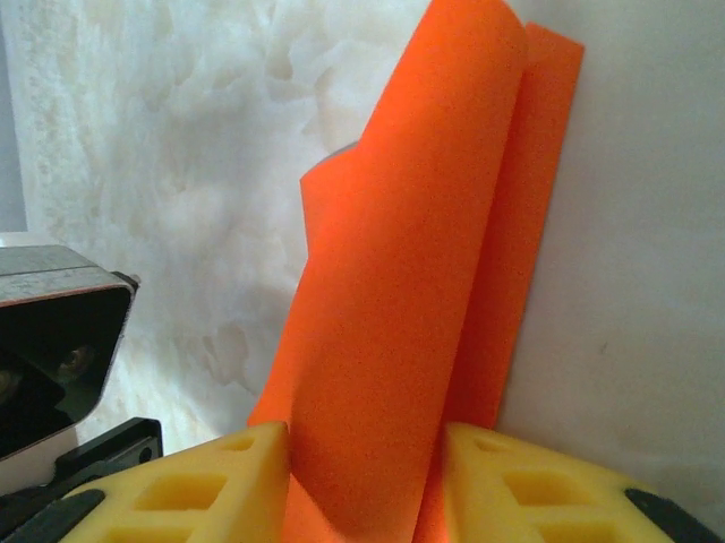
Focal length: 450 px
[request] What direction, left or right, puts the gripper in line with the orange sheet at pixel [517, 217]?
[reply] right
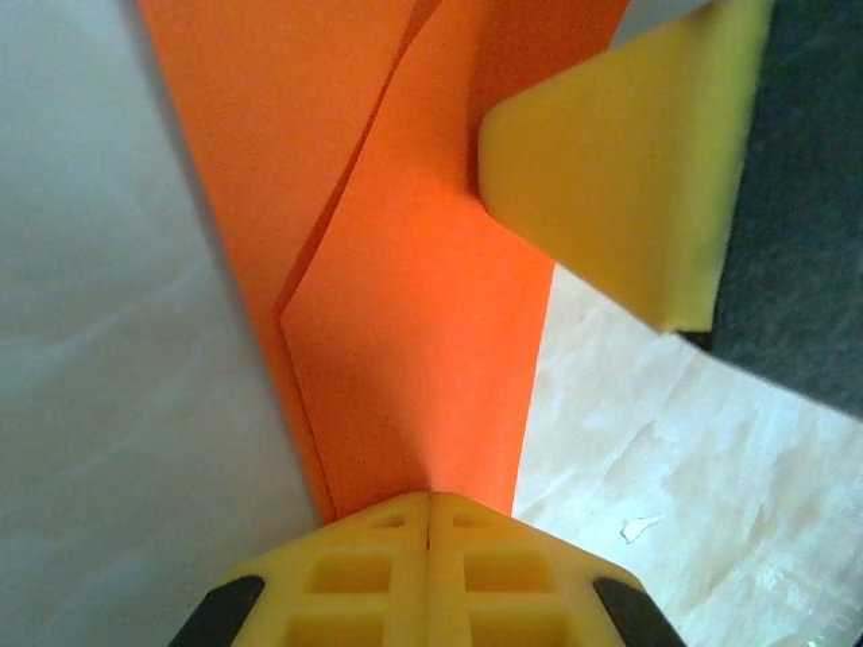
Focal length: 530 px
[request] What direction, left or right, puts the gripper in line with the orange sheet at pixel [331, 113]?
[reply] left
